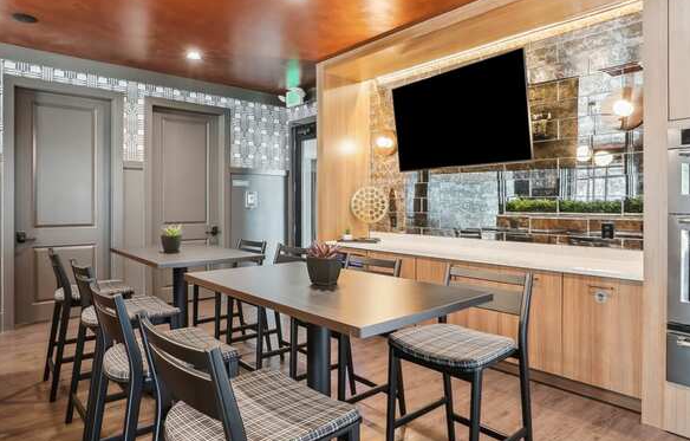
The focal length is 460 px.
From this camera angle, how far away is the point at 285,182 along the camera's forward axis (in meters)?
6.25

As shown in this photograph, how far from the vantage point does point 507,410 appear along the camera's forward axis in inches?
103

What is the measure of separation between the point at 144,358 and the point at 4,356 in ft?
8.06

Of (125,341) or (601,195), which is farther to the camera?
(601,195)

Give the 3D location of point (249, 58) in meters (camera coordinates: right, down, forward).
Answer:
(-0.93, -1.58, 4.55)

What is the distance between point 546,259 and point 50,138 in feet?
15.1

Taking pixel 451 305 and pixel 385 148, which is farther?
pixel 385 148

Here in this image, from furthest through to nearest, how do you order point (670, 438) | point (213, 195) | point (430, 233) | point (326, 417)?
point (213, 195), point (430, 233), point (670, 438), point (326, 417)

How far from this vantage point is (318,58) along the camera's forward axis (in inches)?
180

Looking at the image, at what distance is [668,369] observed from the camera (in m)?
2.36

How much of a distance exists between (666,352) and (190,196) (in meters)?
4.78

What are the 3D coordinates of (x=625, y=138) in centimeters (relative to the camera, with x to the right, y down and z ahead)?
(185, -54, 308)

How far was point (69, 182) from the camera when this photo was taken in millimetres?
4646

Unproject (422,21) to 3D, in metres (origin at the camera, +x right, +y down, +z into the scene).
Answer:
(0.60, -1.53, 3.61)

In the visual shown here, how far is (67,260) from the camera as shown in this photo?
4619 millimetres

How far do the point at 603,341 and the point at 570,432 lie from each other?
59cm

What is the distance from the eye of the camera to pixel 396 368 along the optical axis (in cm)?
190

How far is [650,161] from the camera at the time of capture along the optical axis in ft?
7.99

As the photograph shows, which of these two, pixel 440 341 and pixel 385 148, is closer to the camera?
pixel 440 341

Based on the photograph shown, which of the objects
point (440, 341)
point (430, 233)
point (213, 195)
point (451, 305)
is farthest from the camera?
point (213, 195)

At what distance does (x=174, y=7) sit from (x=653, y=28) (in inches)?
120

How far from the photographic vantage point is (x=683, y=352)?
2.31 meters

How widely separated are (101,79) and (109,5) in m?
1.61
